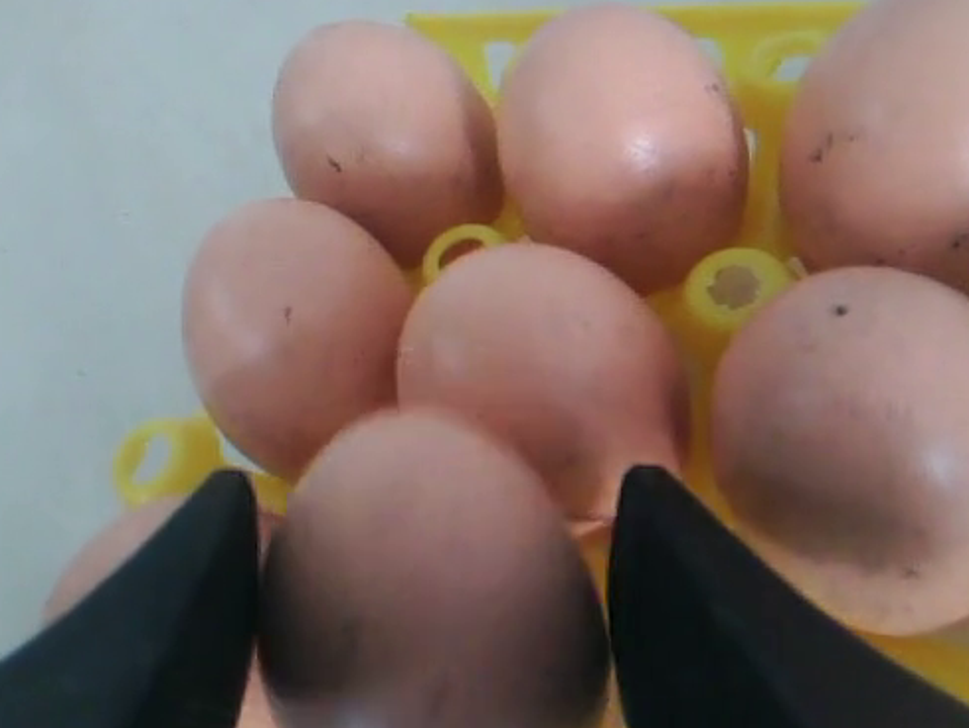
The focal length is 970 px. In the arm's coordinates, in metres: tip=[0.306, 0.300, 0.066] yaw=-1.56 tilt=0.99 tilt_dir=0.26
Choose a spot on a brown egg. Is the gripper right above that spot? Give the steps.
Brown egg: pixel (436, 606)
Where the gripper would land: (437, 537)
Offset right in the image ~ 0.006 m
Offset up in the image ~ -0.013 m
Image right, in the arm's axes = (cos(yaw), sin(yaw)) = (cos(-1.56), sin(-1.56)) = (0.011, -1.000)
Image up, in the arm's axes = (-sin(yaw), cos(yaw)) = (1.000, 0.011)
Move = offset right * image right + offset up * image up = 0.006 * (0.011, -1.000) + (-0.013) * (1.000, 0.011) = (-0.013, -0.006) m
Goal = tip + move = (0.306, 0.300) + (-0.013, -0.006) = (0.293, 0.294) m
Length of the move = sqrt((-0.013)**2 + (-0.006)**2) = 0.014 m
Lined up (within 0.02 m)? 0.014 < 0.02, so yes
